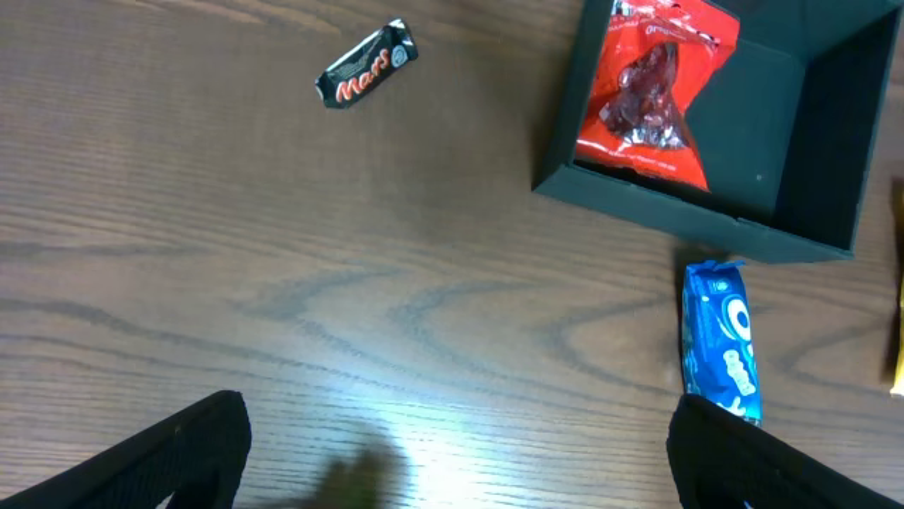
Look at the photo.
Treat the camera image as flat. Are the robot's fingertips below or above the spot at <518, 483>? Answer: above
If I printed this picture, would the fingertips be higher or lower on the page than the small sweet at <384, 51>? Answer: lower
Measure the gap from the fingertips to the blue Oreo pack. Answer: 29.6 centimetres
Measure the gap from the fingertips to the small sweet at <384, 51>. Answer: 30.7 centimetres
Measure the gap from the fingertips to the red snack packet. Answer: 33.8 centimetres
